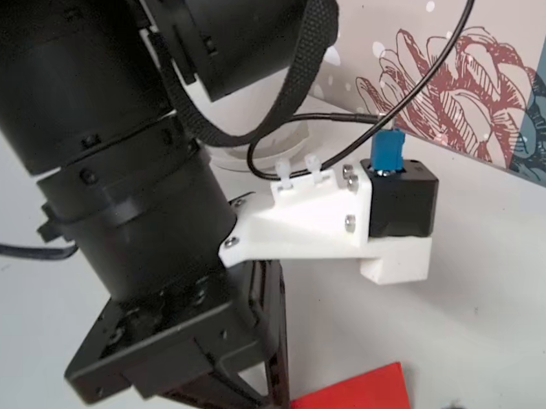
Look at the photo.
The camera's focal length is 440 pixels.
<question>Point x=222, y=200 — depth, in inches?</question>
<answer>Roughly 7.0 in from the viewpoint.</answer>
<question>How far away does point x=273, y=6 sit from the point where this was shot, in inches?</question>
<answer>The camera is 6.0 in from point x=273, y=6.</answer>
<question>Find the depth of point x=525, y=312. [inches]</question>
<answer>About 10.8 in from the camera.</answer>
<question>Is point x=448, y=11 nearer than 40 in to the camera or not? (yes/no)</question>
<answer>Yes</answer>
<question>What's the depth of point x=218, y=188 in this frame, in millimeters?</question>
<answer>Estimated at 177 mm.</answer>
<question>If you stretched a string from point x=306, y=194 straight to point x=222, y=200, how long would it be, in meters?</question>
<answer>Somewhere around 0.035 m.</answer>
